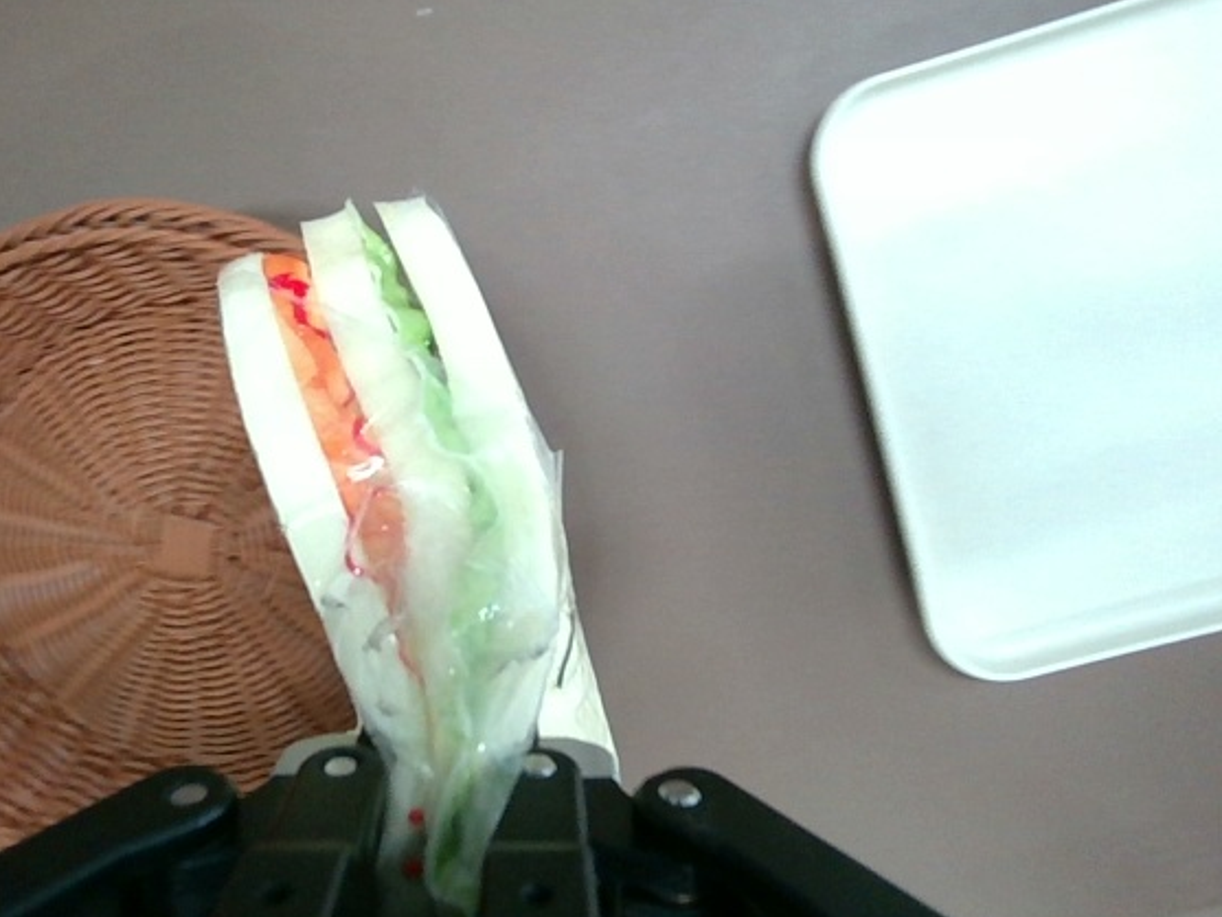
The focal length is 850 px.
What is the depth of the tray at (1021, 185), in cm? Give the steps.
True size: about 27.0 cm
Edges: (1008, 37), (1160, 644)
Size in pixels = sqrt((1160 - 1008)^2 + (644 - 37)^2) = 626 px
Depth = focal length * true size / size in pixels = 850 * 27.0 / 626 = 36.7 cm
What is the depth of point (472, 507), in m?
0.143
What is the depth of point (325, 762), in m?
0.117
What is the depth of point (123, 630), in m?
0.388
